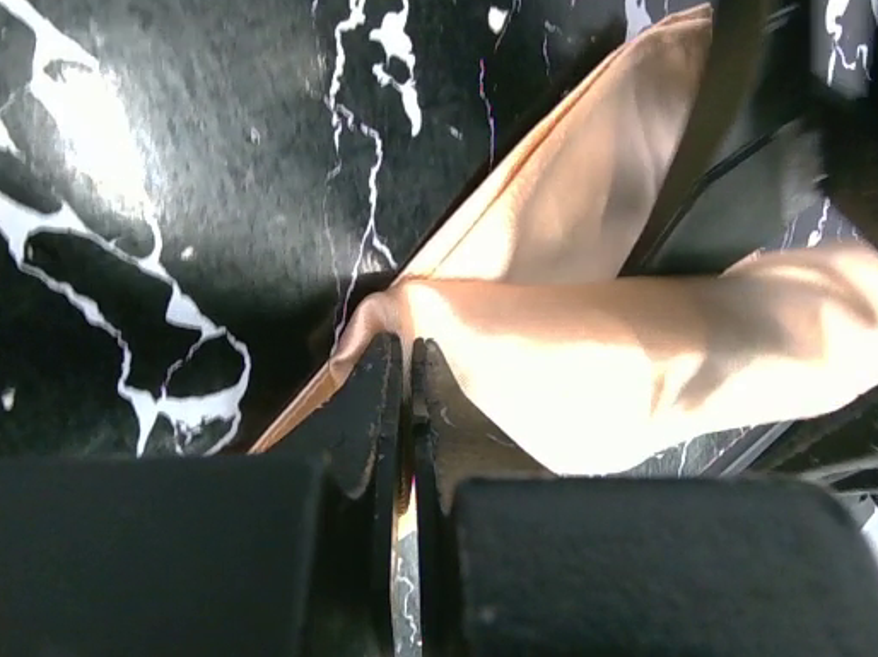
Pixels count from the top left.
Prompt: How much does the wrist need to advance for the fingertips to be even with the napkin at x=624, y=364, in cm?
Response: 1.1

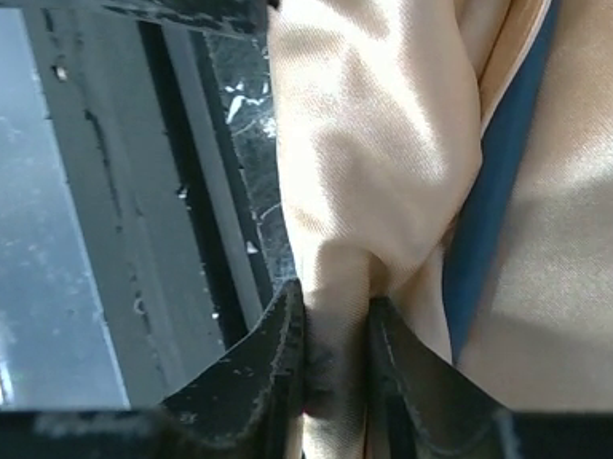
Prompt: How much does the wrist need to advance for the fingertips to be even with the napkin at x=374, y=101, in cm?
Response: 1.1

